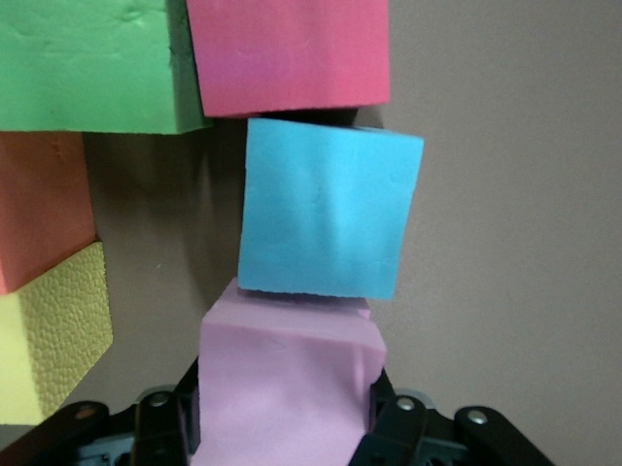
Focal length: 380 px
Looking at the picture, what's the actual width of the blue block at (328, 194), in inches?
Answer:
2.2 inches
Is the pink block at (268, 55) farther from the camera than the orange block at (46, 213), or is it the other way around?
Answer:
the orange block
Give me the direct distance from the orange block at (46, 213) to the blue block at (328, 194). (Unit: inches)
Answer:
4.6 inches
